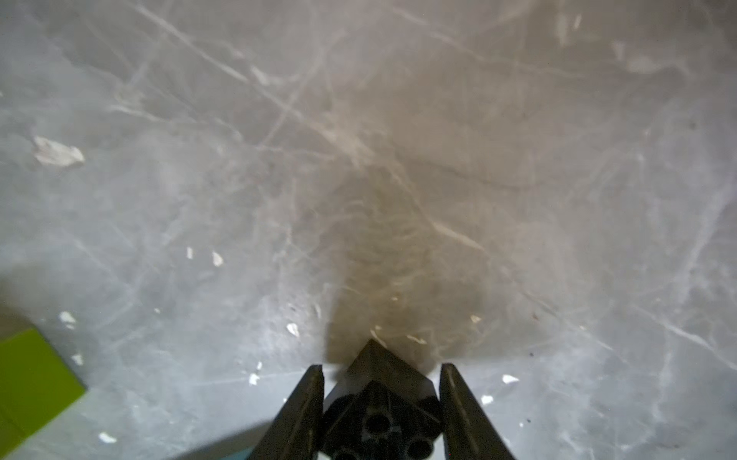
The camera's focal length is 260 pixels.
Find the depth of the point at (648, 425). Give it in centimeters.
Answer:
11.7
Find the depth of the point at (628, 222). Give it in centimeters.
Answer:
9.5
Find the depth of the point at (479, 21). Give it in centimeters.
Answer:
8.0
